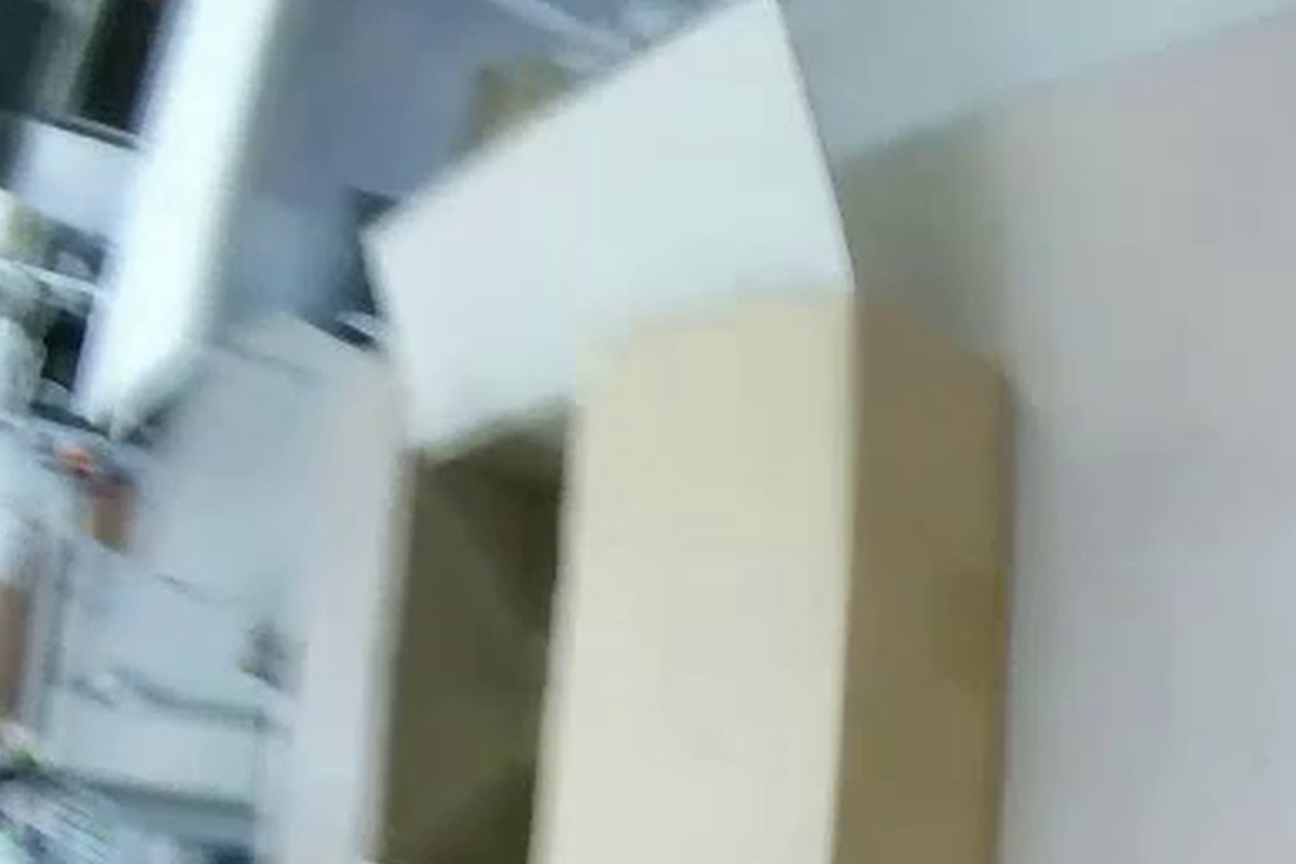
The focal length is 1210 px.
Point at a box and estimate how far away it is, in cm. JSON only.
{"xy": [781, 607], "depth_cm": 43.6}
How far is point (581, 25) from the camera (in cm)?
239.8
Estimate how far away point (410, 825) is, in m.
0.695
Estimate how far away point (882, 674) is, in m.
0.433
